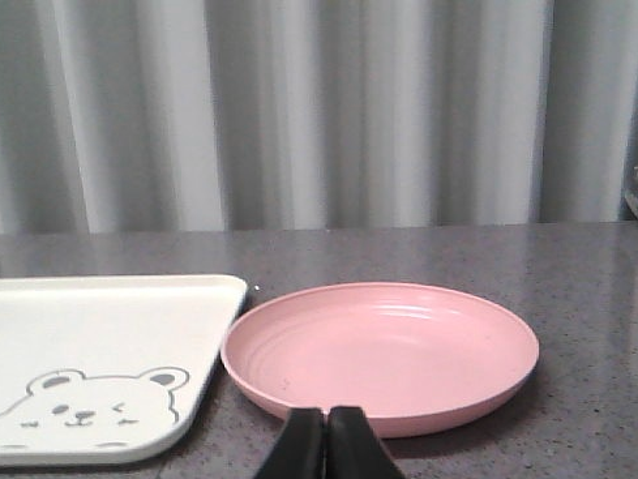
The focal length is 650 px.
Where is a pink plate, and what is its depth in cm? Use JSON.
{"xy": [422, 355], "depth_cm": 43.0}
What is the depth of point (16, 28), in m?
0.745
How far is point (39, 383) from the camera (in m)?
0.418
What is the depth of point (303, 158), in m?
0.758
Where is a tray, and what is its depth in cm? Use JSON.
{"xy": [35, 371], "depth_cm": 43.5}
